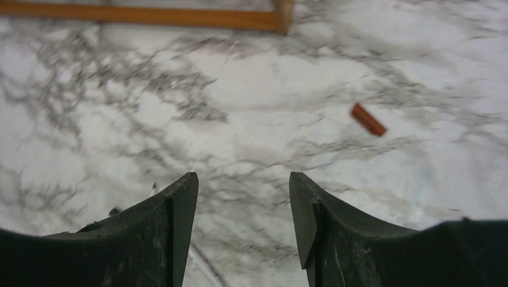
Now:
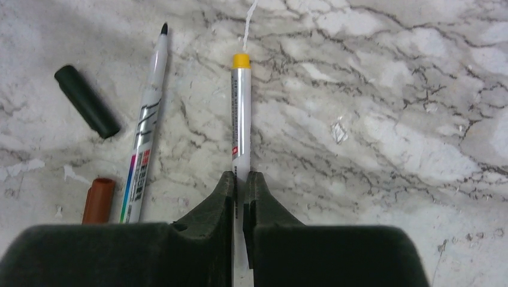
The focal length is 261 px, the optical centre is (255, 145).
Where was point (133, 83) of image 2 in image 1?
hidden
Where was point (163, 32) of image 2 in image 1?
[153, 187]
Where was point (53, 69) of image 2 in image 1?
[109, 210]
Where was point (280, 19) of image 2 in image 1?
[205, 172]
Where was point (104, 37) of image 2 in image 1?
[130, 192]
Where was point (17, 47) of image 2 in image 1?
[96, 202]
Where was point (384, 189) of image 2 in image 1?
[273, 257]
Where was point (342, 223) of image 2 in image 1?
[252, 281]
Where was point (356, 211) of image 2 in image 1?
[259, 272]
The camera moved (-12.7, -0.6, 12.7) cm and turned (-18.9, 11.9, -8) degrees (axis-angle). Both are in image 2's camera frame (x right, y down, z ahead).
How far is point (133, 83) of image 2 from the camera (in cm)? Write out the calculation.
In image 1: hidden, so can't triangulate
Estimated depth ≈ 14.6 cm
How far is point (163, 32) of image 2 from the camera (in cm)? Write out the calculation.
In image 1: (153, 187)
Lens distortion: small
Corrected for the turn = (153, 187) rotated by (18.9, -11.9, 8) degrees = (83, 79)
Shift in x = 83 − 163 = -80 px
Pixels from centre = 83 − 255 = -172 px
Depth = (focal length × move right − pixels from centre × move ahead) / shift = (261 × (-12.7) − (-172) × 12.7) / (-80) = (-3314.7 − (-2184.4)) / (-80) = -1130.3 / (-80) = 14.1 cm
